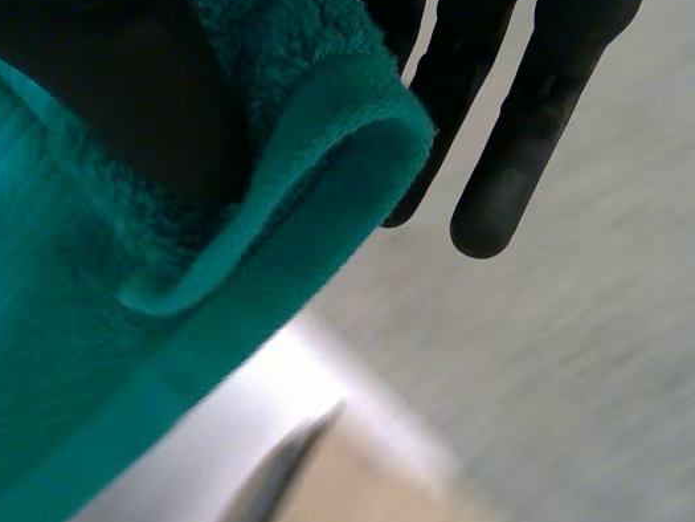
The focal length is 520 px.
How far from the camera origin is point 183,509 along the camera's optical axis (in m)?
0.34

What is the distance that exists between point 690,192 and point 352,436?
1.409 ft

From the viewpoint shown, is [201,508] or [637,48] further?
[637,48]

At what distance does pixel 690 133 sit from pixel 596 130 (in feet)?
0.28

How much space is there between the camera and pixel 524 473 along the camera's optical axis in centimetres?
63.9

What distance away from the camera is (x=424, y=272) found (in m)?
0.60

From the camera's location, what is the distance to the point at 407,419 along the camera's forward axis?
65.0 centimetres

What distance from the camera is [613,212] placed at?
21.66 inches

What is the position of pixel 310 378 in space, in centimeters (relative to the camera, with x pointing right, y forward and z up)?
(-4.2, 59.4, -13.2)

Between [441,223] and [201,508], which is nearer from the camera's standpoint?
[201,508]

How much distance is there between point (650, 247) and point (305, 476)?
1.464 ft

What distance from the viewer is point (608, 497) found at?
0.63m

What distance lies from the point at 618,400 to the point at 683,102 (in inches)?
12.64

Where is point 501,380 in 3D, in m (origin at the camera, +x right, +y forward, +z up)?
(0.177, 0.617, -0.138)

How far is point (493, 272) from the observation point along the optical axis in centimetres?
58.8

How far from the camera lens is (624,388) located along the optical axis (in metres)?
0.59

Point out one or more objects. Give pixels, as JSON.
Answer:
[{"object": "green towel", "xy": [62, 366]}]
